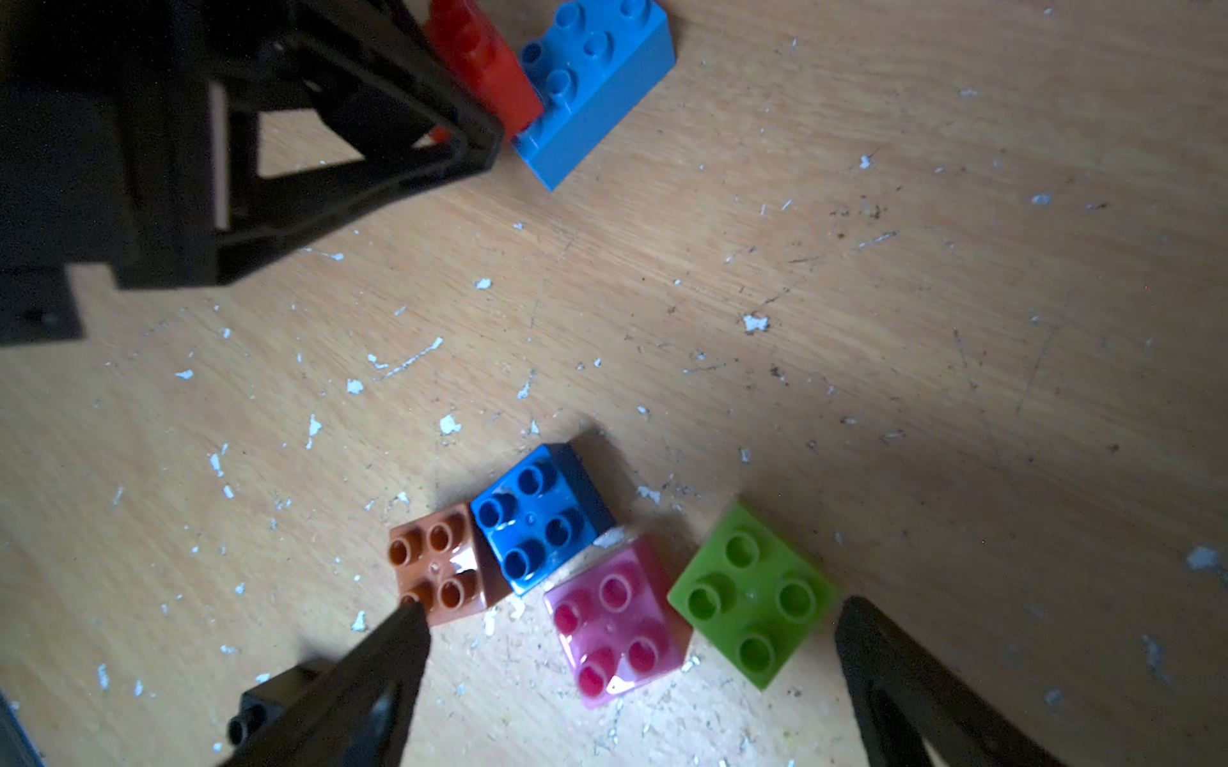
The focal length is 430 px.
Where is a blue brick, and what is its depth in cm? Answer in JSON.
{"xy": [603, 54], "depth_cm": 14.0}
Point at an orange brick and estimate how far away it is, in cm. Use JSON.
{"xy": [449, 576], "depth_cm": 13.1}
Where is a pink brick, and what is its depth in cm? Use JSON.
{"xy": [624, 637], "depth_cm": 11.8}
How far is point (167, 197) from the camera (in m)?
0.071
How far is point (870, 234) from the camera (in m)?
0.132
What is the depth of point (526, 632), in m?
0.147
